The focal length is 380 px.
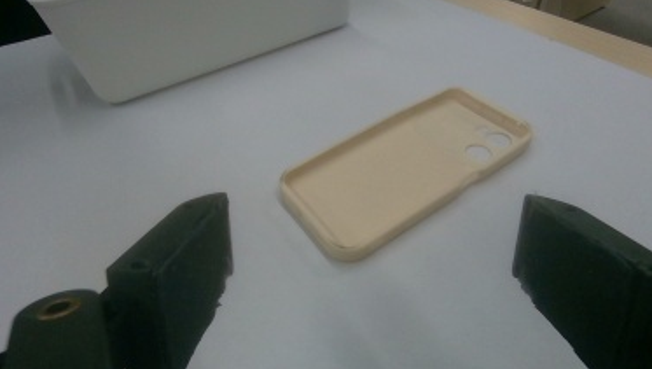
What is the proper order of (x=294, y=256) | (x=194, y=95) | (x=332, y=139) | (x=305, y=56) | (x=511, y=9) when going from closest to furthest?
(x=294, y=256), (x=332, y=139), (x=194, y=95), (x=305, y=56), (x=511, y=9)

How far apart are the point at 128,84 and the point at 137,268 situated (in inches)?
12.61

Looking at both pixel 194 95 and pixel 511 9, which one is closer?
pixel 194 95

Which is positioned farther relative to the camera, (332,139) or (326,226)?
(332,139)

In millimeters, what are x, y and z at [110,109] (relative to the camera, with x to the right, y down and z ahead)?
(-189, -66, 340)

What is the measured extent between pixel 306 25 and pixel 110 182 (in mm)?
234

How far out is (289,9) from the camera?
364mm

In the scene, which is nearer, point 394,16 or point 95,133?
point 95,133

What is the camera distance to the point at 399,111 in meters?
0.285

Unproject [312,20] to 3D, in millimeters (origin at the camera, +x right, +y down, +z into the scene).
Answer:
(-14, -164, 382)

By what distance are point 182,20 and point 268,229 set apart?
20.9 cm

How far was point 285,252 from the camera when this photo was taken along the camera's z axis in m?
0.219

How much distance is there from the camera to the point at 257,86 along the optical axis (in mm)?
345

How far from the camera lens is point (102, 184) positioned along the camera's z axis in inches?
10.80

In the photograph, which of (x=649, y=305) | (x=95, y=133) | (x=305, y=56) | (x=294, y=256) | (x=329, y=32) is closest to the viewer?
(x=649, y=305)

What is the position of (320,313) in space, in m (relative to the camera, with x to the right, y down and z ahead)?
(-0.002, 0.066, 0.192)

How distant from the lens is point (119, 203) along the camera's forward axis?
0.850 feet

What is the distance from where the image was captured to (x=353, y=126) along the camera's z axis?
0.958 feet

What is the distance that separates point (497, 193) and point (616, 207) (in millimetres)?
67

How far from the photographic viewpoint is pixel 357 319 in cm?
18.8

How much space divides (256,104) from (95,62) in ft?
0.436

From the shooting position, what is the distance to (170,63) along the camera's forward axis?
1.121 feet

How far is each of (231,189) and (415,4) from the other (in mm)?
323
